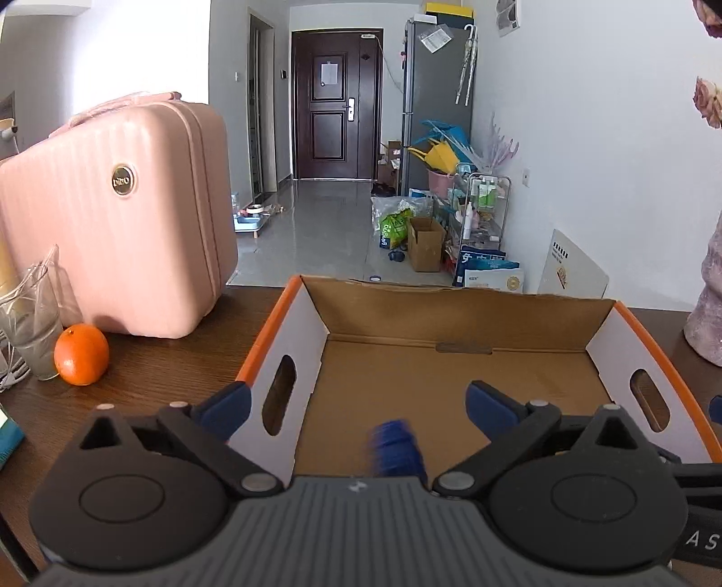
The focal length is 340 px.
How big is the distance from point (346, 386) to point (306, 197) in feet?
11.64

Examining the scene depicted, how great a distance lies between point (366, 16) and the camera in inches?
121.87

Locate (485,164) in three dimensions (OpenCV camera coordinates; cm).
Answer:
(85.3, -92.7, 205.2)

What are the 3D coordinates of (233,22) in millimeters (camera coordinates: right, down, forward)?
(-1053, -2318, 1951)

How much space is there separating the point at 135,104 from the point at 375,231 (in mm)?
2339

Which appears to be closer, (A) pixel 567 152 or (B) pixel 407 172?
(A) pixel 567 152

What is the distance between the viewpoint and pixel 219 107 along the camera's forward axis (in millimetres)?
2155

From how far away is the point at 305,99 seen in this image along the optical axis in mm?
3762

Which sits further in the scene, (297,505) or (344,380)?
(344,380)

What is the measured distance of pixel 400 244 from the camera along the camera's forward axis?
7.674 ft

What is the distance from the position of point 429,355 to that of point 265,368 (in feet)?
0.54

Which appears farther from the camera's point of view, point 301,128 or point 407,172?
point 301,128

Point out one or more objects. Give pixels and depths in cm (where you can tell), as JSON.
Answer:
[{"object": "glass", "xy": [32, 316]}, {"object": "open cardboard box", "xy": [451, 316], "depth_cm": 30.3}, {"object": "pink hard-shell case", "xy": [113, 217], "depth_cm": 22.8}, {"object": "dark wooden table", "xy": [181, 352], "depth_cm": 30.1}]

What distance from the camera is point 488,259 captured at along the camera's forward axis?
5.612 ft

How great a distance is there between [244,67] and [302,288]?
318.2 centimetres

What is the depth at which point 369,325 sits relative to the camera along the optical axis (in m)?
0.32

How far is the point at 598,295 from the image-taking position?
0.88 metres

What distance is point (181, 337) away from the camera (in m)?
0.32
